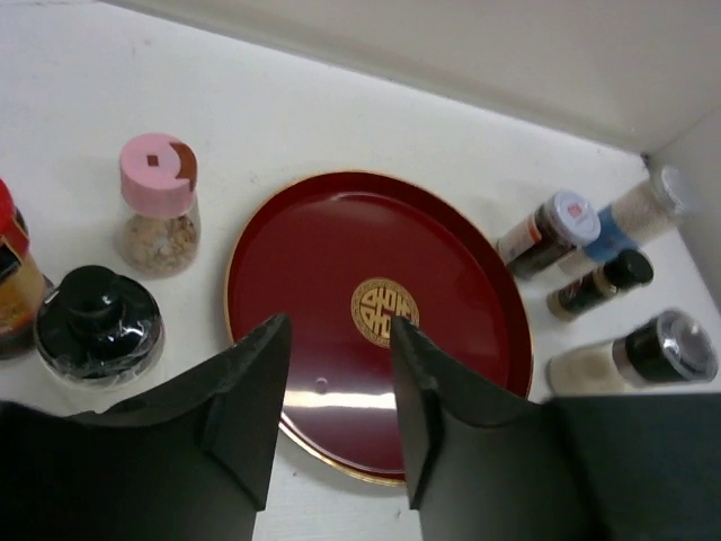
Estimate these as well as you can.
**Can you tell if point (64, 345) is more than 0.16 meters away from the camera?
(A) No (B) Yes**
B

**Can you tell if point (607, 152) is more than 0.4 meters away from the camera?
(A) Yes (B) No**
A

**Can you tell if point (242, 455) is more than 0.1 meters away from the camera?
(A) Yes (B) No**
B

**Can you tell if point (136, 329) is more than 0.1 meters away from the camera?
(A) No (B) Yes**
B

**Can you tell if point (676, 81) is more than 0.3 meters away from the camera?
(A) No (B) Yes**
B

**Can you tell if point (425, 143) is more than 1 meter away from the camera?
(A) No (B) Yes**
A

